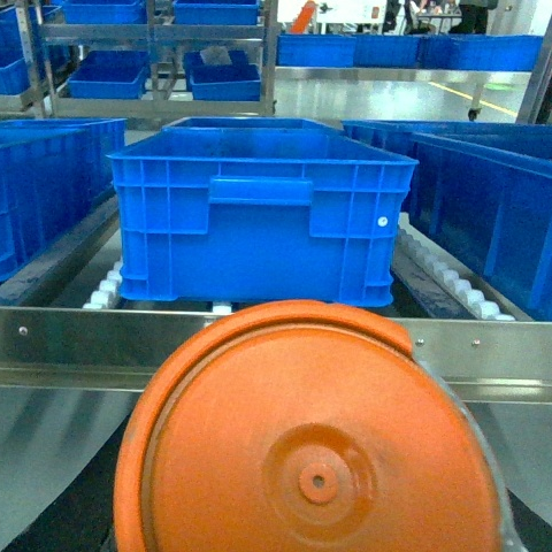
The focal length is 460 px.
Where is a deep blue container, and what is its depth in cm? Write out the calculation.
Position in the image: (235, 213)
Edges: (121, 211), (396, 219)
Apparent size = √((396 − 121)² + (219 − 211)²) = 275 px
Actual size ≈ 29.3 cm
Depth = focal length × actual size / apparent size = 460 × 29.3 / 275 = 49.0 cm
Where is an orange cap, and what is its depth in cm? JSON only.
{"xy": [293, 430], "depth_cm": 7.1}
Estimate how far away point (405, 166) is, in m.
0.457
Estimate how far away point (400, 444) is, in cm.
7.1
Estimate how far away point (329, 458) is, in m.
0.071
